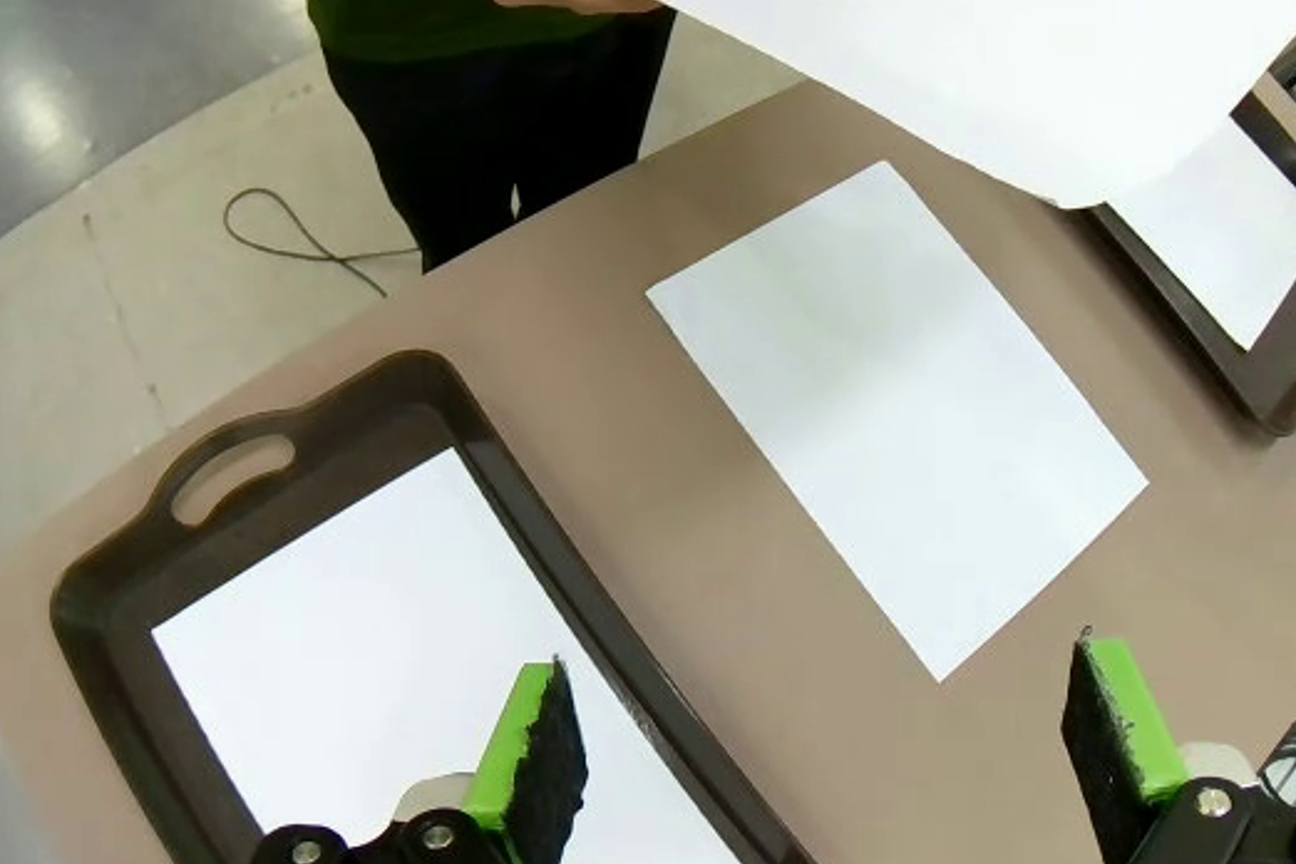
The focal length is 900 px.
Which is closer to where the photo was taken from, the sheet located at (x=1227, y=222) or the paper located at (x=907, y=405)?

The paper

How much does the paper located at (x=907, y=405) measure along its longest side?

11.6 in

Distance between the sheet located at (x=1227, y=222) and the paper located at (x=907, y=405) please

14.0 in

